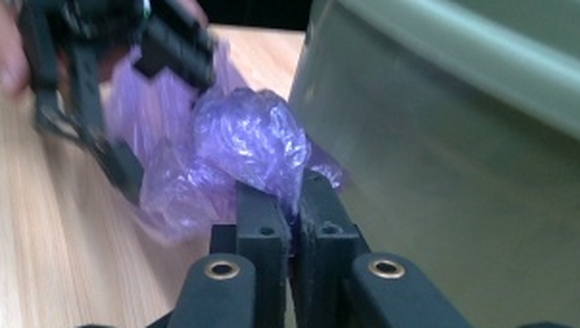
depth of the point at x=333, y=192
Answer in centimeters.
9.5 cm.

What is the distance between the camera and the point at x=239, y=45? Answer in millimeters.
556 mm.

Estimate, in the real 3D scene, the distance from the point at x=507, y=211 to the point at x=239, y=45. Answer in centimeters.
48.9 cm.

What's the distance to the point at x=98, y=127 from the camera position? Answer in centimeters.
19.8 cm.

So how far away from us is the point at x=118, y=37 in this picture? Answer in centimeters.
21.7 cm.

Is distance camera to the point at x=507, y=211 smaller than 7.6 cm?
No.

